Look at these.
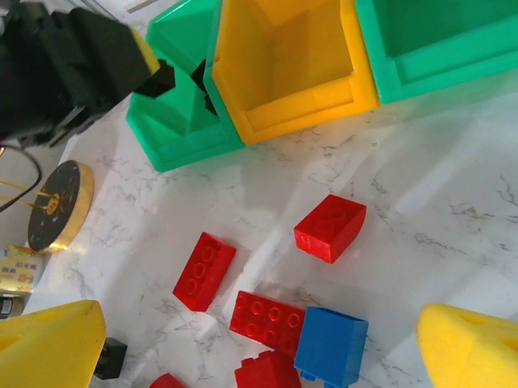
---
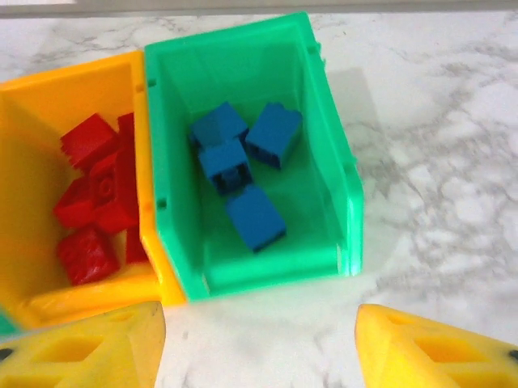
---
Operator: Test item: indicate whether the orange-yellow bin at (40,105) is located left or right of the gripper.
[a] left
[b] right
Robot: [a]
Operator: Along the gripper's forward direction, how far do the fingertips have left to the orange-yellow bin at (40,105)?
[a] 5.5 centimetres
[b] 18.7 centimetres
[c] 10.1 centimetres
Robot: [b]
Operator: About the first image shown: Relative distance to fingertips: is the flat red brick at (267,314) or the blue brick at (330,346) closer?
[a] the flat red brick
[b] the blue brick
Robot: [b]
